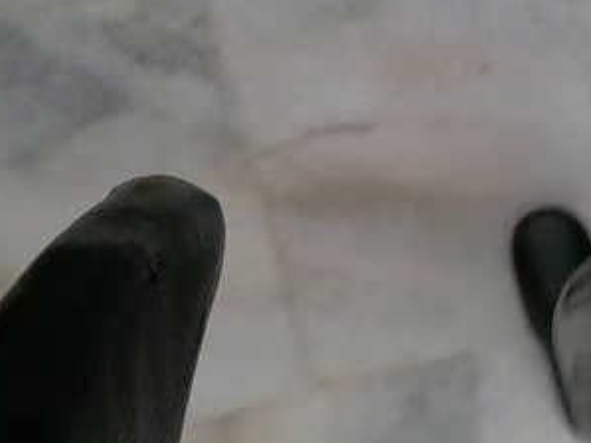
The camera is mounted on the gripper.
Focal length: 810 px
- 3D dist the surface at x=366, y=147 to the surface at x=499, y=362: 0.202 m
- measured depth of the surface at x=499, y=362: 0.635 m
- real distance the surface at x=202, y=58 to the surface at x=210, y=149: 0.071 m
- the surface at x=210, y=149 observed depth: 0.648 m
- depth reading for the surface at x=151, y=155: 0.658 m
